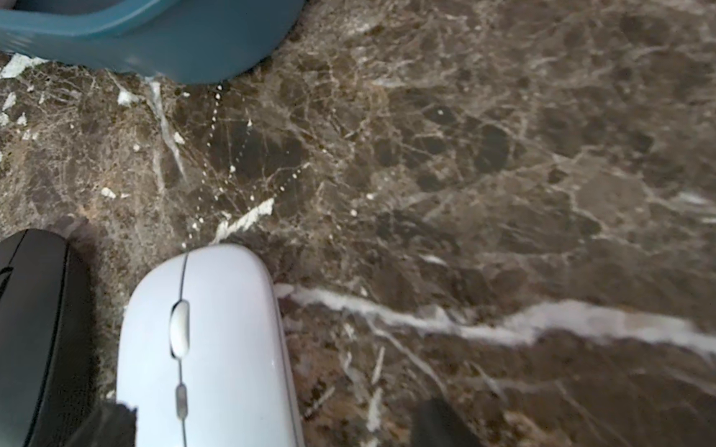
What's the camera depth reading for the surface at x=691, y=58?
14.1 centimeters
The surface at x=45, y=268 or the surface at x=55, y=115: which one is farther away from the camera?
The surface at x=55, y=115
The surface at x=52, y=320 is how far from the camera?
15.6 centimeters
